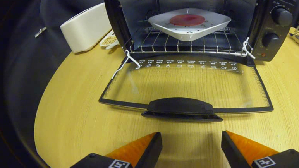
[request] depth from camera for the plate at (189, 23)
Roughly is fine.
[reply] 8 inches
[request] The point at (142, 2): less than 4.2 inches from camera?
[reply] no
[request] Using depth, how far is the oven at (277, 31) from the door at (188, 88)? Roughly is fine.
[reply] 8 inches
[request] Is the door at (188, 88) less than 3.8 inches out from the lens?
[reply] no
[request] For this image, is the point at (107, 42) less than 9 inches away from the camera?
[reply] no
